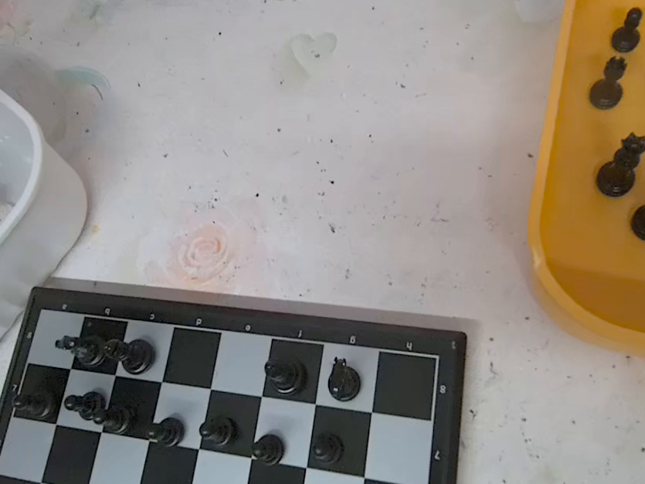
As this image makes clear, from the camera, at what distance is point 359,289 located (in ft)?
1.042

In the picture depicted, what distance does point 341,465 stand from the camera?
0.880 ft

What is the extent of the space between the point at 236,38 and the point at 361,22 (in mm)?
95

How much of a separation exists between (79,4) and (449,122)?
0.329 m

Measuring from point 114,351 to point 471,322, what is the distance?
0.680 ft

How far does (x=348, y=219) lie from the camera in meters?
0.335

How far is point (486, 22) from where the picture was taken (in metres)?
0.366

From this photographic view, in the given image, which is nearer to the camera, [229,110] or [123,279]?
[123,279]

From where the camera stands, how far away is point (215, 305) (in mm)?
318

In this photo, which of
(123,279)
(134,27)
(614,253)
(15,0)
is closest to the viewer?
(614,253)

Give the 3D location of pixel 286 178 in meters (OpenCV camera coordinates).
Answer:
(-0.024, -0.038, 0.356)

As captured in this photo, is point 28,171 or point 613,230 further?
point 28,171

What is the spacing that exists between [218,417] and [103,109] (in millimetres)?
250

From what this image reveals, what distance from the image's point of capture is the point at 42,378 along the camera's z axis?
0.326m

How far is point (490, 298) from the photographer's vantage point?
29.8 centimetres

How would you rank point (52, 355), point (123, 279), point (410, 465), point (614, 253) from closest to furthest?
point (410, 465) → point (614, 253) → point (52, 355) → point (123, 279)

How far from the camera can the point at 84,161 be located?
40.0 centimetres

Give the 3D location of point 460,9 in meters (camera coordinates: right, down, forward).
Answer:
(0.097, -0.149, 0.374)

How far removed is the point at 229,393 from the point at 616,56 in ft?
0.934

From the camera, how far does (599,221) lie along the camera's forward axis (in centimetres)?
29.7

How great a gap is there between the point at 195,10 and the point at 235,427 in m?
0.305

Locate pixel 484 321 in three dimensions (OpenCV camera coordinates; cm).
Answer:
(9.4, 4.4, 29.4)
